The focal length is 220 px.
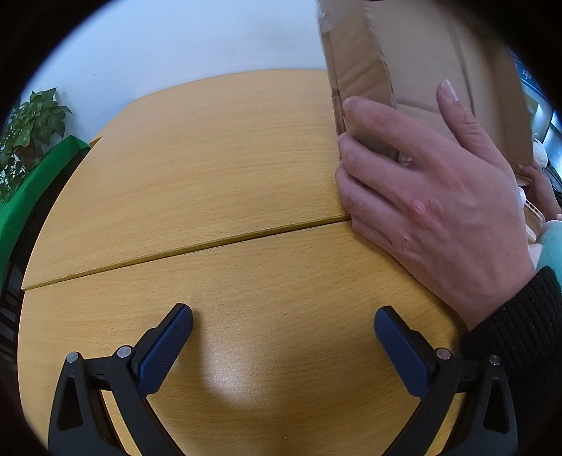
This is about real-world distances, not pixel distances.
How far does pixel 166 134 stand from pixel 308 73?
1.887 ft

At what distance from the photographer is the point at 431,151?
0.08 metres

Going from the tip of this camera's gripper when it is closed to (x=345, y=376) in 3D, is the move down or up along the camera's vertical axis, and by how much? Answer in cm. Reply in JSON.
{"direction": "down", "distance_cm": 4.1}

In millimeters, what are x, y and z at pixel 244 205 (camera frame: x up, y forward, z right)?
(31, 176, -32)

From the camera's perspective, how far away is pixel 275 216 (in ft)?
0.55

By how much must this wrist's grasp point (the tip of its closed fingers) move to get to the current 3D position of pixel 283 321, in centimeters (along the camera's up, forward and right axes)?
(-1.2, -0.9, 0.1)

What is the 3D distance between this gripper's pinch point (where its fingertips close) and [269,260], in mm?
29

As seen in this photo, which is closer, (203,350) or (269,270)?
(203,350)

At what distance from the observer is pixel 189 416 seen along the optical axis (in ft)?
0.27

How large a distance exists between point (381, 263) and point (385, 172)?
0.223 feet

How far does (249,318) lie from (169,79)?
2.951ft

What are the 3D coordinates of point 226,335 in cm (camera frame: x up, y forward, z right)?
(-5.5, 11.5, -3.3)

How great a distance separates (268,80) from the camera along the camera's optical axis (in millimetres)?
486

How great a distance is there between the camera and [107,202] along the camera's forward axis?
0.19 meters

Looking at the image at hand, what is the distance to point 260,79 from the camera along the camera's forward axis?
0.50 m

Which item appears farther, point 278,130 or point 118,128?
point 118,128

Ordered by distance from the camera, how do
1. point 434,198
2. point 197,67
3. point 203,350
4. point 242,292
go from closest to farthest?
point 434,198
point 203,350
point 242,292
point 197,67

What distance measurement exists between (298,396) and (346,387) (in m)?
0.03

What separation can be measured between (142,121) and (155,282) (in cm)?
42.9

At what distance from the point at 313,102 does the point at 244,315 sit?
38.4cm

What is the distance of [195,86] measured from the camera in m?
0.52

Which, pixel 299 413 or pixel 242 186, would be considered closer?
pixel 299 413

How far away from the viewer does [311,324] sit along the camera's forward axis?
0.394ft

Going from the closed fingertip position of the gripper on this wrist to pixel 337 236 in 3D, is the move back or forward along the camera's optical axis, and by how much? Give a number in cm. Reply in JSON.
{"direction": "forward", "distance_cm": 2.7}

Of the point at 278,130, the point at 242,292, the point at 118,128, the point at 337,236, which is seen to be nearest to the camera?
the point at 242,292

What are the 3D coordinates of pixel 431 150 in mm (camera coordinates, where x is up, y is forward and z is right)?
(45, 80, 72)

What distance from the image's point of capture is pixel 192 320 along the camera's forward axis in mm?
115
